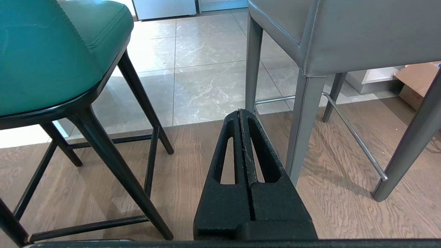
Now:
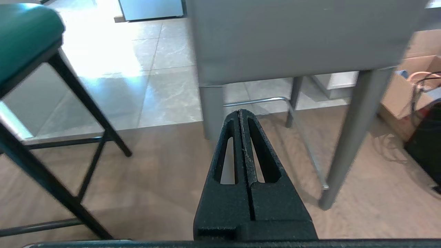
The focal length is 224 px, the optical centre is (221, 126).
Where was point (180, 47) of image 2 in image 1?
[199, 45]
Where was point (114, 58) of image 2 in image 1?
[134, 57]
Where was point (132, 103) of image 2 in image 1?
[162, 102]
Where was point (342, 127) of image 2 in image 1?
[414, 118]
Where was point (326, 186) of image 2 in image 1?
[386, 177]
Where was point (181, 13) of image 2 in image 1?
[194, 12]
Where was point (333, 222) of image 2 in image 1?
[390, 213]
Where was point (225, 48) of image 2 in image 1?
[344, 38]
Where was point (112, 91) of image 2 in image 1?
hidden
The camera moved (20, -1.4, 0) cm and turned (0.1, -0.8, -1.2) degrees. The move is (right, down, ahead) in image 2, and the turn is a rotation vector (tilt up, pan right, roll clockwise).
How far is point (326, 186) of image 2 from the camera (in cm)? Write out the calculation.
Same point in image 1: (386, 177)
Lens distortion: small
With the camera's turn undone = (386, 177) rotated by (-0.1, 0.8, 1.2) degrees = (390, 181)
Disparity in x = 390 - 326 = 64 px
Pixels from centre = 390 - 221 = 169 px
Depth = (focal length * move right - pixels from centre * move ahead) / disparity = (224 * 20 - 169 * 0) / 64 = (4480 - 0) / 64 = 4480 / 64 = 70.0 cm
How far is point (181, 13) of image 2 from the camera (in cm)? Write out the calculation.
Same point in image 1: (194, 12)
Lens distortion: small
With the camera's turn undone = (194, 12) rotated by (-0.1, 0.8, 1.2) degrees = (200, 12)
Disparity in x = 200 - 181 = 19 px
Pixels from centre = 200 - 221 = -21 px
Depth = (focal length * move right - pixels from centre * move ahead) / disparity = (224 * 20 - (-21) * 0) / 19 = (4480 - 0) / 19 = 4480 / 19 = 235.8 cm
